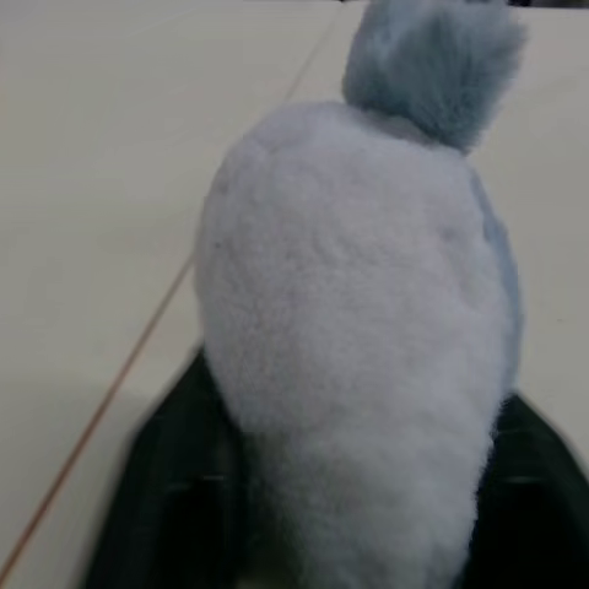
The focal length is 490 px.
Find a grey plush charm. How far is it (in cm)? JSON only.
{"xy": [357, 275], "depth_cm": 6.1}
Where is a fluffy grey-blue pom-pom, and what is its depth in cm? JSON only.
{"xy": [433, 61], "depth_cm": 7.4}
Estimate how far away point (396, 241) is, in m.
0.063
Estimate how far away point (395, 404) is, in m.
0.056
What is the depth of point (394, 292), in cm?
6.0
